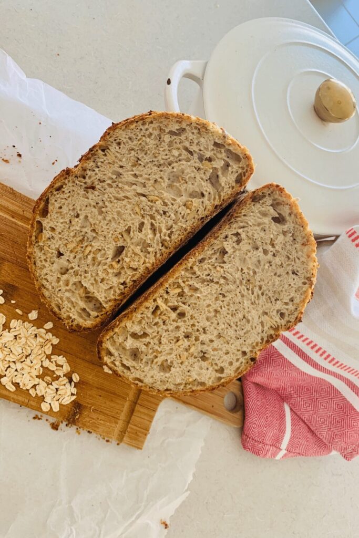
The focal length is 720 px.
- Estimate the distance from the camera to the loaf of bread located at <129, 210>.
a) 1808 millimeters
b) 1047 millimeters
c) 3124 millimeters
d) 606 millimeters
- d
